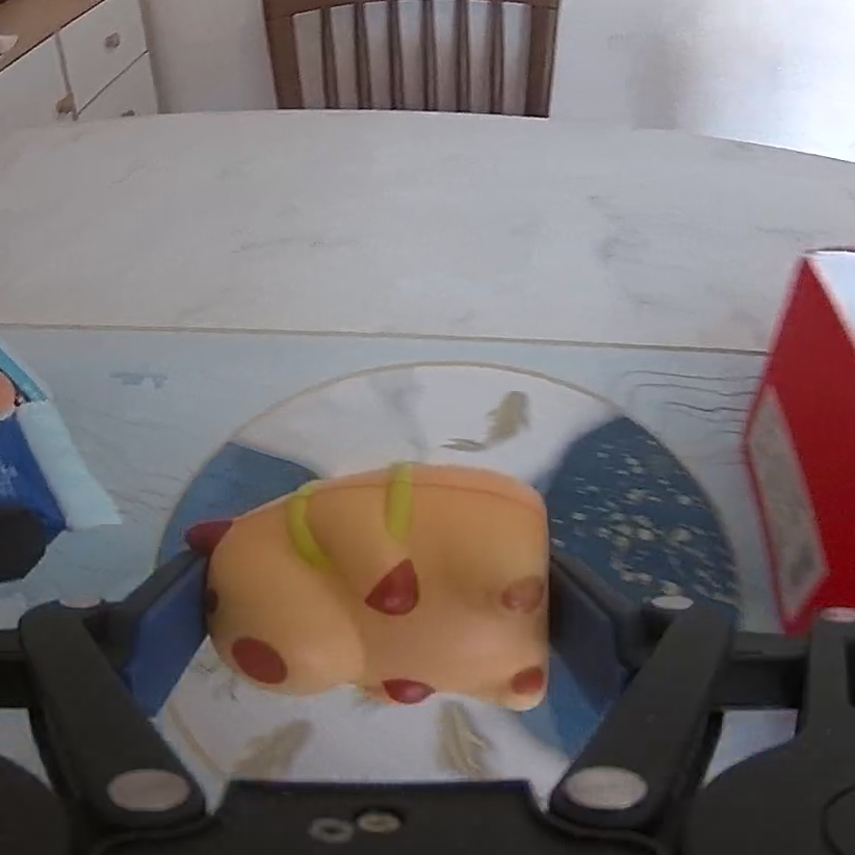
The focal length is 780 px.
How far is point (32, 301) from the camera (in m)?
0.46
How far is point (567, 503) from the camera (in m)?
0.33
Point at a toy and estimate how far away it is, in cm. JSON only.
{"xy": [399, 584], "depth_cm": 12.2}
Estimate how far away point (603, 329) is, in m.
0.41
